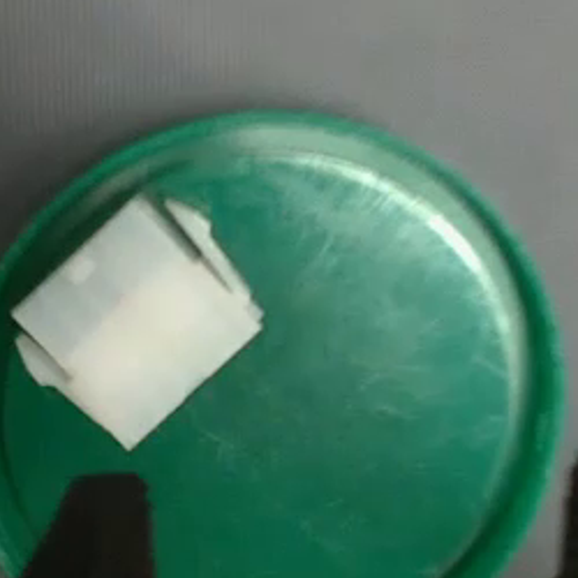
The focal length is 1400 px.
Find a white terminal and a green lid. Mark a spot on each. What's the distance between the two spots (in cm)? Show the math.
White terminal: pixel (137, 320), depth ≈ 18.7 cm
Green lid: pixel (401, 391), depth ≈ 20.4 cm
Difference in the image plane ≈ 3.9 cm
Depth difference = 20.4 − 18.7 = 1.7 cm
Straight-line distance = √(difference in the image plane² + depth difference²) = √(3.9² + 1.7²) = 4.3 cm
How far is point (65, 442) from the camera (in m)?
0.202
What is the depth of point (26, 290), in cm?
19.4
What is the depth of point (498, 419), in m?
0.206
